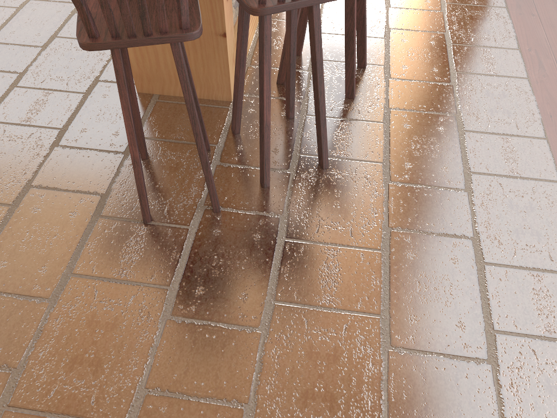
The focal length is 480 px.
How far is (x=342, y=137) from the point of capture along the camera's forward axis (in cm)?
245

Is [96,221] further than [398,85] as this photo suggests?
No

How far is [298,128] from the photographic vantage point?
249 centimetres

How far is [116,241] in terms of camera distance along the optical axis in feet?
6.64

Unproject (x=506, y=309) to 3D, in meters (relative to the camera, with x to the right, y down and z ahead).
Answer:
(0.86, 0.38, 1.83)

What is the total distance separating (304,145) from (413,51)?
42.7 inches

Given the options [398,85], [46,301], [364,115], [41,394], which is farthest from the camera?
[398,85]

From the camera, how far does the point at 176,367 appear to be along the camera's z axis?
169cm

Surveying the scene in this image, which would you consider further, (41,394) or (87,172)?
(87,172)

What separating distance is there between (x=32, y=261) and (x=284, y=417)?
46.6 inches

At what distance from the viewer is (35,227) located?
2072mm

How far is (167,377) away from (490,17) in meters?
3.00

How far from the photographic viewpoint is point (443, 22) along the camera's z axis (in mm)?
3163

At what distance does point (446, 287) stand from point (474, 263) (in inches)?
7.1

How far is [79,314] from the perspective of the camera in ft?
5.94

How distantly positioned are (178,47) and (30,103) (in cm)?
143

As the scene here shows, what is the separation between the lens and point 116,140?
2.42 m

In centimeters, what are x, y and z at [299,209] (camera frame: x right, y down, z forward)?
(9, 0, 214)

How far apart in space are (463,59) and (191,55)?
1624mm

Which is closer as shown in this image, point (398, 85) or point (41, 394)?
point (41, 394)

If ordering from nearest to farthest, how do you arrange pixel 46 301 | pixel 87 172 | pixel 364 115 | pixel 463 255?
pixel 46 301 → pixel 463 255 → pixel 87 172 → pixel 364 115

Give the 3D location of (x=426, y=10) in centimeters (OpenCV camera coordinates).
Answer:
(100, -135, 326)

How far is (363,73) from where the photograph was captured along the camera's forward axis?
2.80 meters
